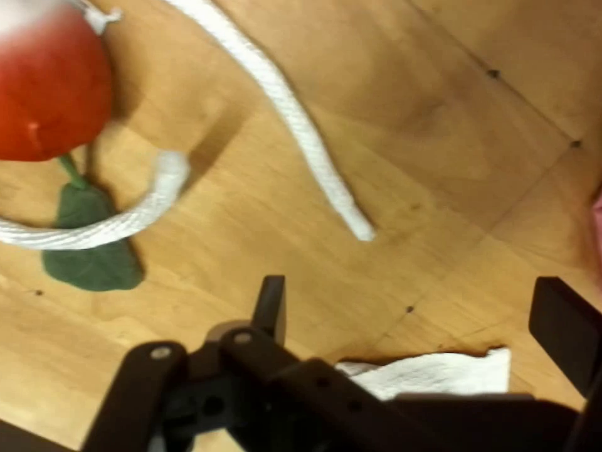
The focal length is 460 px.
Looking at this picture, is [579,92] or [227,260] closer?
[579,92]

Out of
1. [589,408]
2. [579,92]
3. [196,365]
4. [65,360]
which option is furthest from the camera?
[65,360]

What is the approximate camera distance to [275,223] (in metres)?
0.306

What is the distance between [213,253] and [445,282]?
163mm

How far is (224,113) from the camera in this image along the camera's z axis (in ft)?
0.901

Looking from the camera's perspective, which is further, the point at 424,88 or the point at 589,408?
the point at 424,88

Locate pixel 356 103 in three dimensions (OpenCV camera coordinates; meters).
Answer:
(0.032, -0.071, 0.267)

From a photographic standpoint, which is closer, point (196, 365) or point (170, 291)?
point (196, 365)

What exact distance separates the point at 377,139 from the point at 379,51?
5.0cm

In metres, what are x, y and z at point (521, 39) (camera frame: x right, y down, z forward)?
(0.120, -0.102, 0.245)

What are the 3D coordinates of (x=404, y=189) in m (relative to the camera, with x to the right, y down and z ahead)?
(0.066, -0.023, 0.289)

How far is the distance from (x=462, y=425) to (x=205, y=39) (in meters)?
0.236

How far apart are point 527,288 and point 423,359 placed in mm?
93

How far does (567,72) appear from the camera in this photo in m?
0.251

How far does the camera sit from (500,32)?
0.803 ft

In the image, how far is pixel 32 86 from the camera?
0.715 feet

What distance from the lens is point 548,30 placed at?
242 millimetres

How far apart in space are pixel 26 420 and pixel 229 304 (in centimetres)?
22.9

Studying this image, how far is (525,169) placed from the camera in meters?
0.278

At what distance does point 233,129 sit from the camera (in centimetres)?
27.9

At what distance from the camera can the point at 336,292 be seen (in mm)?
327

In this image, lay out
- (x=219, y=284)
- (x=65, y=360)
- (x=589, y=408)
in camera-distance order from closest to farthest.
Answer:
(x=589, y=408) → (x=219, y=284) → (x=65, y=360)

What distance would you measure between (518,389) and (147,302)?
296 millimetres
